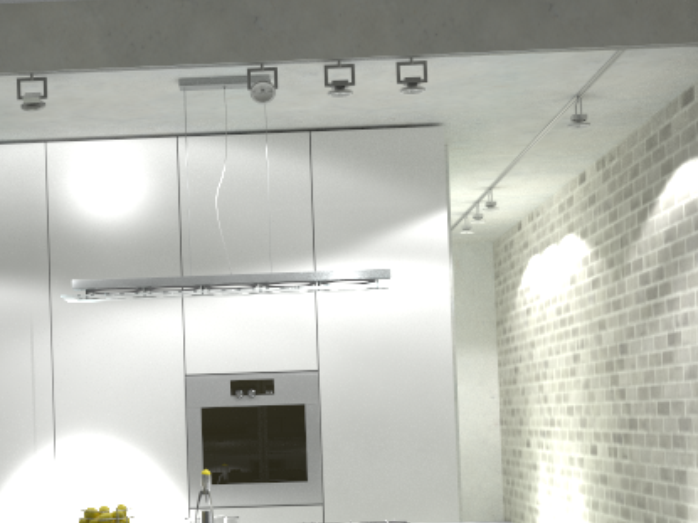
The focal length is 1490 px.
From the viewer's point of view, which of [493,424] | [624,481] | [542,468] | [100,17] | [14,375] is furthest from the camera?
[493,424]

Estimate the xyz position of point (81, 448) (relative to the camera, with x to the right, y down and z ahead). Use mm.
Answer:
(-1400, 977, 7700)

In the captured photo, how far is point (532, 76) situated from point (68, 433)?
2.97m

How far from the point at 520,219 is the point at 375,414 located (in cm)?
466

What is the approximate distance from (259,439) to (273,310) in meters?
0.68

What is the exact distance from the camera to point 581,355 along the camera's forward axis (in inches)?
394

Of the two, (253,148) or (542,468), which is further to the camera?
(542,468)

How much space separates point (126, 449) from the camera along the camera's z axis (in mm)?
7710

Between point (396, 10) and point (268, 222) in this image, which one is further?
point (268, 222)

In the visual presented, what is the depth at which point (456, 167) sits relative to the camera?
9451mm

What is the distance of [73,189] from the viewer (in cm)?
784

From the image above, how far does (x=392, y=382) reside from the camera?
308 inches

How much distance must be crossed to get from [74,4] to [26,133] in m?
1.44

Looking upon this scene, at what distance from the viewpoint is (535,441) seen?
1176 cm

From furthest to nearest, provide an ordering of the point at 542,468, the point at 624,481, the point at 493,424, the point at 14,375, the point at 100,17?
the point at 493,424
the point at 542,468
the point at 624,481
the point at 14,375
the point at 100,17

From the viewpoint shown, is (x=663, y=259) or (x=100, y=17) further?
(x=663, y=259)

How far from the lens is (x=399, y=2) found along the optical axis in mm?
6495

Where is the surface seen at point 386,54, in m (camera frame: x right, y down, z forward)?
(0.15, -0.87, 6.47)

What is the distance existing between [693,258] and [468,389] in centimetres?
631

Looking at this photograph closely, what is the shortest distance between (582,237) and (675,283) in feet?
7.19

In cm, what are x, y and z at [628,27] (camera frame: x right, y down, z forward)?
(117, -98, 653)

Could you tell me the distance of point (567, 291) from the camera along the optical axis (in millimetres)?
10408

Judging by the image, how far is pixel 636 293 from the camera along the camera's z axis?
8.51 meters
